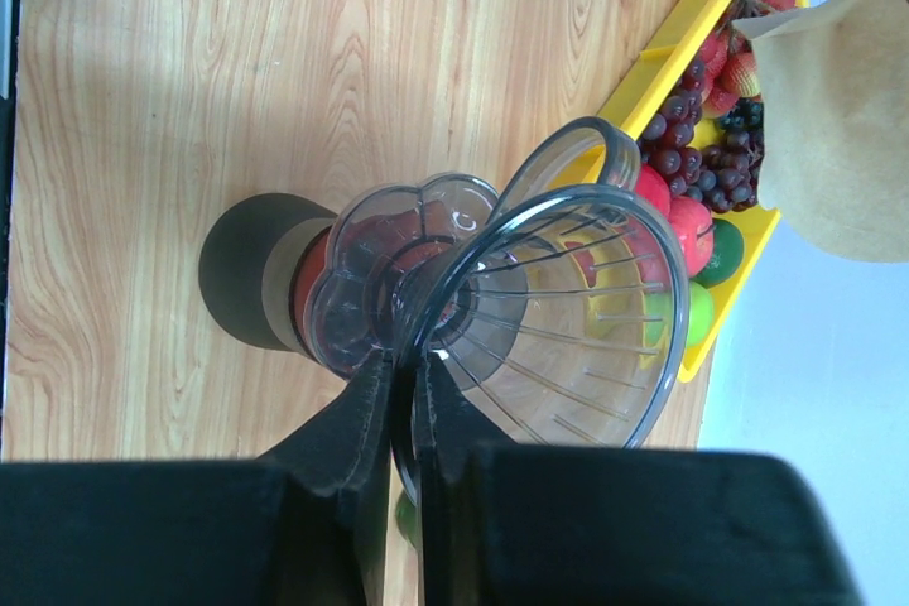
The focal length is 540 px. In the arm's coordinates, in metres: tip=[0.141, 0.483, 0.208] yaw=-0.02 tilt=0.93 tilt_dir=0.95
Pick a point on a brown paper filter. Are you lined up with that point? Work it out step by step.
Brown paper filter: at (854, 169)
Where the gripper would land if it went straight down: (321, 343)
Offset right in the image ≈ 0.142 m
Offset up in the image ≈ 0.054 m
Image right, in the arm's axes = (cos(yaw), sin(yaw)) = (cos(-0.02), sin(-0.02)) = (1.000, -0.020)
Image up, in the arm's axes = (-sin(yaw), cos(yaw)) = (0.020, 1.000)
Move = offset right * image right + offset up * image up = 0.142 * (1.000, -0.020) + 0.054 * (0.020, 1.000) = (0.143, 0.051) m
Target = tip + move = (0.141, 0.483) + (0.143, 0.051) = (0.284, 0.534) m
Distance to move = sqrt(0.143^2 + 0.051^2) = 0.152 m
Lined up (within 0.02 m)? 0.152 >= 0.02, so no
